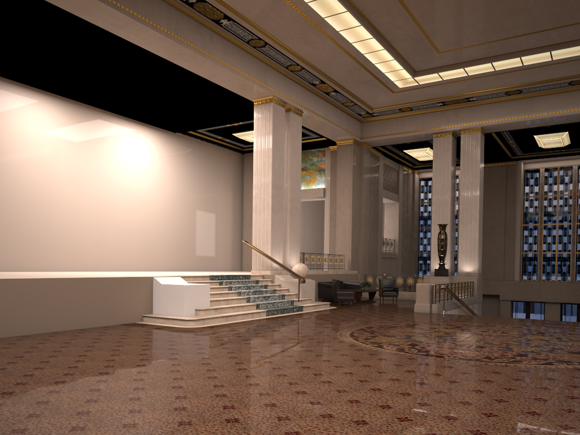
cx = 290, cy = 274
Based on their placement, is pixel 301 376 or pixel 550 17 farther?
pixel 550 17

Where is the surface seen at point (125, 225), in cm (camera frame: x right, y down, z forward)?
(-576, -174, 1748)

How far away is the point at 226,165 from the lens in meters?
22.1

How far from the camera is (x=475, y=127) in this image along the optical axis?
17995 mm

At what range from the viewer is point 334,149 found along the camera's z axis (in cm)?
2115

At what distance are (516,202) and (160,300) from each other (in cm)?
1909

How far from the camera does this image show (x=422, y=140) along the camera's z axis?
1994 cm

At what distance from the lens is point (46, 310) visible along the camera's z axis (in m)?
8.84

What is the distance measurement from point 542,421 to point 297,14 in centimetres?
1107

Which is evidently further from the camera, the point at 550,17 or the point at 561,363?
the point at 550,17

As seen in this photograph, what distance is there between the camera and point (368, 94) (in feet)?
57.7

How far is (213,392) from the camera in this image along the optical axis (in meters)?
4.85

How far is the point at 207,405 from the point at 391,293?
581 inches

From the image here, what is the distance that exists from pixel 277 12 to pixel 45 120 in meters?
7.79

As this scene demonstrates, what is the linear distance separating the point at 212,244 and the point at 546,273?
51.2 ft

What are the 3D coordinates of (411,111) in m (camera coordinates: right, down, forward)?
(4.65, -6.25, 19.08)

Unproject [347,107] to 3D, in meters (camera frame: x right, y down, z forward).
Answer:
(2.16, -6.28, 18.72)

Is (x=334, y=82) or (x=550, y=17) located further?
(x=334, y=82)

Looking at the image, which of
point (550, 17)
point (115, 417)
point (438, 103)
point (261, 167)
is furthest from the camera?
point (438, 103)

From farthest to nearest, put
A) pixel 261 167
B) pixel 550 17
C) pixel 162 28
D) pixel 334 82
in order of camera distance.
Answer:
pixel 334 82, pixel 261 167, pixel 550 17, pixel 162 28

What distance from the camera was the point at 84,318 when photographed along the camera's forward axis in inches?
374

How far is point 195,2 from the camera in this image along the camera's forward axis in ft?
37.4

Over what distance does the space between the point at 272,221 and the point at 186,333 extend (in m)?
6.91
